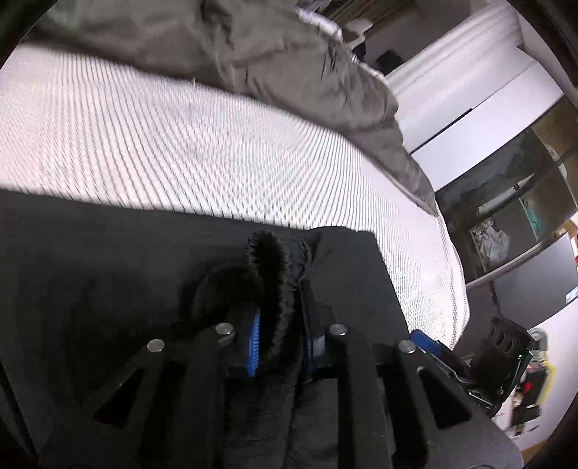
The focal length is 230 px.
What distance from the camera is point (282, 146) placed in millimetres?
328

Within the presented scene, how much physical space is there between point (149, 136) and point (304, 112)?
0.295 metres

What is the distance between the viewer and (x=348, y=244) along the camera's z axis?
282mm

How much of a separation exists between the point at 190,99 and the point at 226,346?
31.1cm

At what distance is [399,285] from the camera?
1.247 ft

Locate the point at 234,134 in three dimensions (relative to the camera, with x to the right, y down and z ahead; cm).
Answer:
(-7.1, -13.2, 27.2)

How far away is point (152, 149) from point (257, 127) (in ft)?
0.557

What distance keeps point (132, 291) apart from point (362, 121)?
0.584m

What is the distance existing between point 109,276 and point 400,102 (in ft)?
7.651

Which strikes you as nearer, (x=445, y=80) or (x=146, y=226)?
(x=146, y=226)

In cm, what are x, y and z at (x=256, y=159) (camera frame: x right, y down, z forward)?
(-4.1, -9.6, 27.6)

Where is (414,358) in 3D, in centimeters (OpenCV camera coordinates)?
(4.3, 4.2, 6.0)

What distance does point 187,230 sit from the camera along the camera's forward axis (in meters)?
0.163

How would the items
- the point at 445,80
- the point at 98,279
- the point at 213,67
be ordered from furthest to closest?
the point at 445,80
the point at 213,67
the point at 98,279

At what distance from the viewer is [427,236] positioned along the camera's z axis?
0.623m

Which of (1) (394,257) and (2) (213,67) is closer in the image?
(2) (213,67)

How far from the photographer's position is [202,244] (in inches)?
6.45

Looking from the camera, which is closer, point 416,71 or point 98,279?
point 98,279

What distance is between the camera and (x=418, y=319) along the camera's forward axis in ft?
1.283

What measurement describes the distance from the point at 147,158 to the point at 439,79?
7.859 ft

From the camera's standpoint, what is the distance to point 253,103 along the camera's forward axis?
33.4cm

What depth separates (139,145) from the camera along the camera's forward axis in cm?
17.8

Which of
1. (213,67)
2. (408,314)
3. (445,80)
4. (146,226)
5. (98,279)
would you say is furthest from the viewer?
(445,80)
